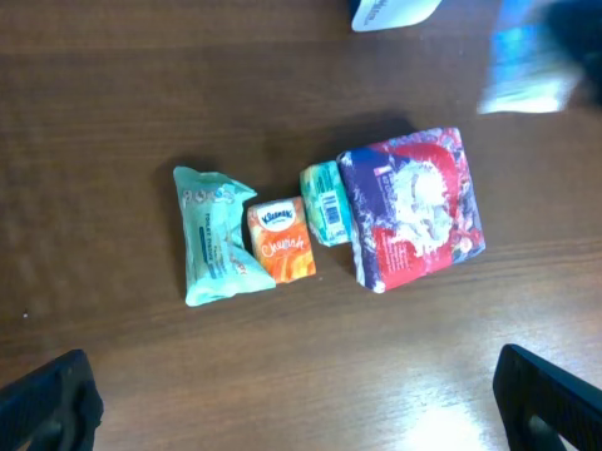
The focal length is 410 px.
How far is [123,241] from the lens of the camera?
37.5cm

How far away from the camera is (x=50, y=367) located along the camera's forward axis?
0.081 metres

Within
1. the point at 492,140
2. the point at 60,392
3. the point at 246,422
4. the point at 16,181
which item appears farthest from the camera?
the point at 492,140

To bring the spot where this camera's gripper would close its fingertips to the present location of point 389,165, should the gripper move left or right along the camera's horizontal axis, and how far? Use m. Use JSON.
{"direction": "right", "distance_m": 0.081}

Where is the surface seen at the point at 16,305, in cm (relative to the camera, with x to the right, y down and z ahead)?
(-25.3, 7.1, 35.7)

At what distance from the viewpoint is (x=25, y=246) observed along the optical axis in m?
0.357

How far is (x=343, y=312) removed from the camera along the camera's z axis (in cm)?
42.4

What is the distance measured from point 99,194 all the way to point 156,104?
9.9cm

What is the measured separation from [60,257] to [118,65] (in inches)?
7.21

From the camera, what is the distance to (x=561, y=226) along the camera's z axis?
18.87 inches

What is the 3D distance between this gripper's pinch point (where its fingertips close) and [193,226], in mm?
274

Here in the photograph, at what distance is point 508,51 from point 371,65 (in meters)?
0.166

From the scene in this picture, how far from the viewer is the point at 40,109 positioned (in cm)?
35.8

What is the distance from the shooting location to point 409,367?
1.450ft

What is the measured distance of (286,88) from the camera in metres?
0.405

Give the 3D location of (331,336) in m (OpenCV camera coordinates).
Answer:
(0.032, 0.115, 0.422)

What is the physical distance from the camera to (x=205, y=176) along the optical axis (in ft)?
1.174

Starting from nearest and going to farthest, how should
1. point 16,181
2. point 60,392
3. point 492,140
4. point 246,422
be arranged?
point 60,392
point 16,181
point 246,422
point 492,140

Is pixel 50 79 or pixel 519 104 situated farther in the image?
pixel 519 104

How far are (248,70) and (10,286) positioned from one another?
0.965 feet

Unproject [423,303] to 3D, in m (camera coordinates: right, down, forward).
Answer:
(0.133, 0.085, 0.443)

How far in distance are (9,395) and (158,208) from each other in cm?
32.6

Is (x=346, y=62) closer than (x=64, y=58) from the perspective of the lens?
No

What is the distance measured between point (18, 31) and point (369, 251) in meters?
0.366

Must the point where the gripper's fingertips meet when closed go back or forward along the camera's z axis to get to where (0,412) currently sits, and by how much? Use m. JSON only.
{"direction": "back", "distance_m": 0.029}

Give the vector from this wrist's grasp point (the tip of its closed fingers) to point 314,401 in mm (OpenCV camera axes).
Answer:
(15, 148, 324)

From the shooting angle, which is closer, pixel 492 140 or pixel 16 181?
pixel 16 181
